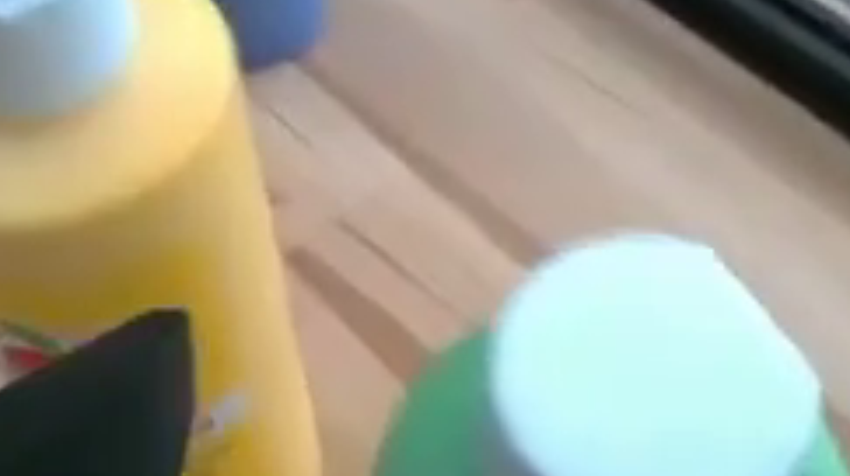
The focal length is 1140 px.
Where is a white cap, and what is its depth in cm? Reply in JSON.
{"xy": [655, 390], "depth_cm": 9.2}
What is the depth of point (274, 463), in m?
0.216
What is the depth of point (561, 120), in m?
0.322
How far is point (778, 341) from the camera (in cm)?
9.5
